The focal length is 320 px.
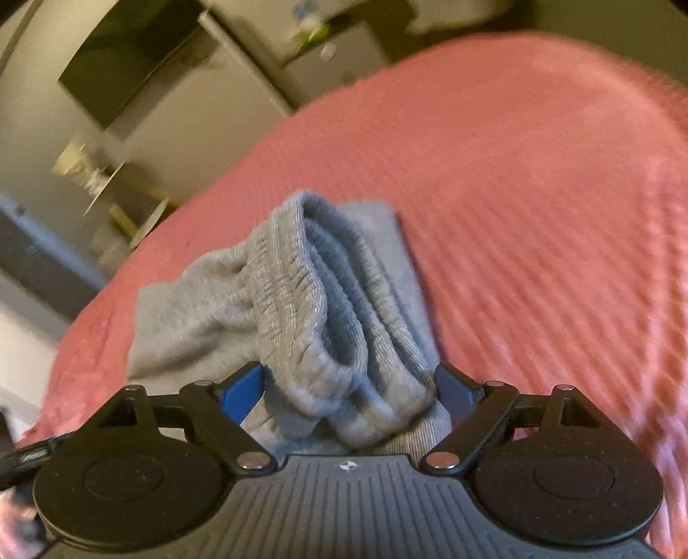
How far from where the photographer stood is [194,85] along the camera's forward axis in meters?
1.428

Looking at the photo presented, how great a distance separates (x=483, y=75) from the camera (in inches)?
12.00

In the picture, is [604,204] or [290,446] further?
[604,204]

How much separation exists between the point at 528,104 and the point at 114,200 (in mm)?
2290

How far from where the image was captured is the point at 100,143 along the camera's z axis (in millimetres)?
1455

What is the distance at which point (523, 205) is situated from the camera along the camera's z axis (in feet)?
0.618

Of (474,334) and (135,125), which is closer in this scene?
(474,334)

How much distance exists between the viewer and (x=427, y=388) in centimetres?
12.0

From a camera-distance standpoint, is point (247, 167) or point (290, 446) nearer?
point (290, 446)

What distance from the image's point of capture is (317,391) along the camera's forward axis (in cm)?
11.2

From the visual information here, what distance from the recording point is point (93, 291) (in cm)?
220.0

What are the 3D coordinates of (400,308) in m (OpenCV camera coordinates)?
(0.024, 0.010, 0.145)

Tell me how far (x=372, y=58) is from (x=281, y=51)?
0.549 meters

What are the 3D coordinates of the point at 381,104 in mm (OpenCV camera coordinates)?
(45, -251, 390)

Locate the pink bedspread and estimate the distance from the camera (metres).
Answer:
[538,181], 0.192 metres

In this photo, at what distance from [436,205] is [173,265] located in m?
0.392

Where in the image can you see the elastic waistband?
(327, 310)

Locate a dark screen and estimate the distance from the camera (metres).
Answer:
[129, 65], 1.142 metres

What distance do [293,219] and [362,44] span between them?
139.0 centimetres

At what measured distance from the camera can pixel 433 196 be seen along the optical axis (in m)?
0.233
